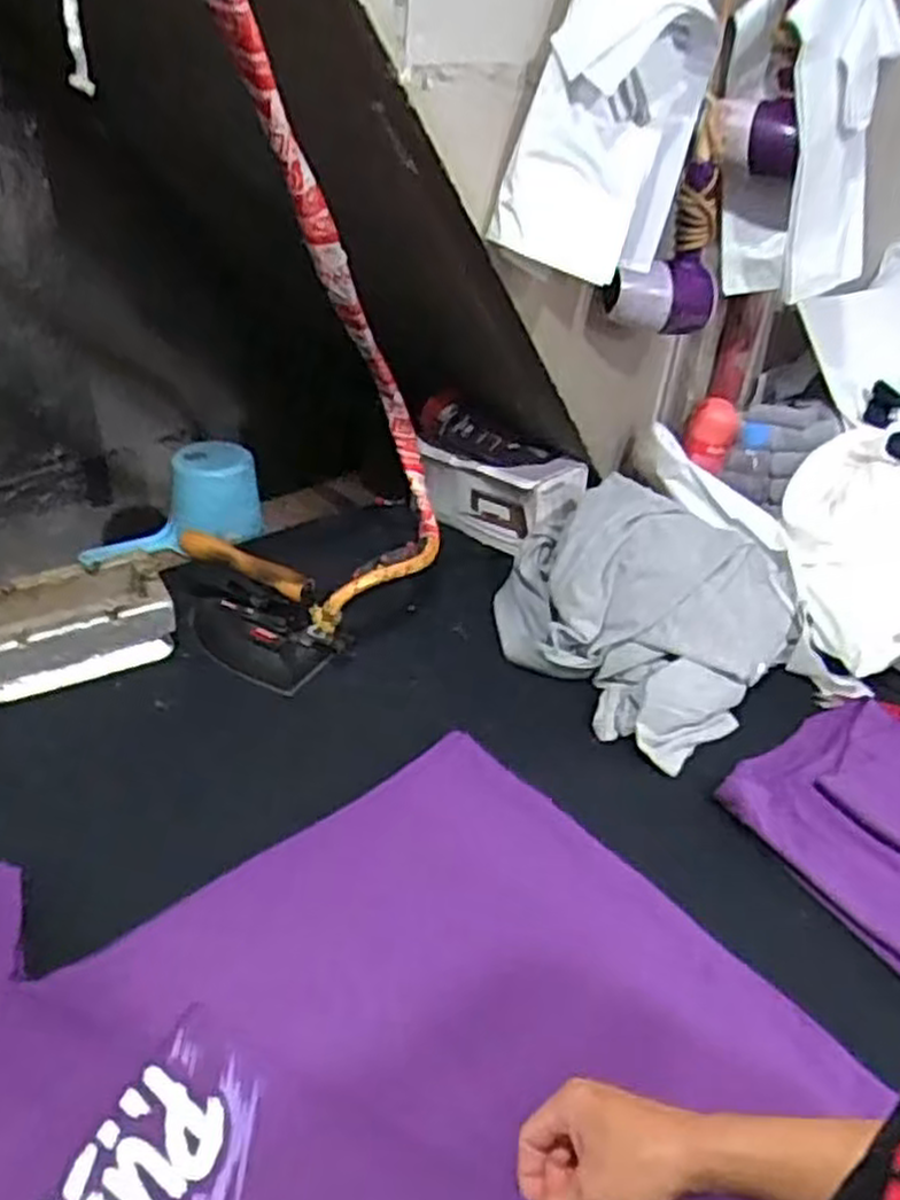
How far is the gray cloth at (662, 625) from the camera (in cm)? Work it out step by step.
Edge pixels: (524, 541), (749, 691)
Actual size across the view ≈ 32.6 cm
Size in the image = √((749 − 524)² + (691 − 541)²) = 270 px
Focal length ≈ 890 px
Distance = focal length × actual size ÷ size in the image = 890 × 32.6 ÷ 270 = 107.5 cm
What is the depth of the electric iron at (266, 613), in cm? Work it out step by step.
Edge pixels: (168, 581), (338, 653)
Actual size across the view ≈ 22.0 cm
Size in the image = √((338 − 168)² + (653 − 581)²) = 185 px
Distance = focal length × actual size ÷ size in the image = 890 × 22.0 ÷ 185 = 105.8 cm
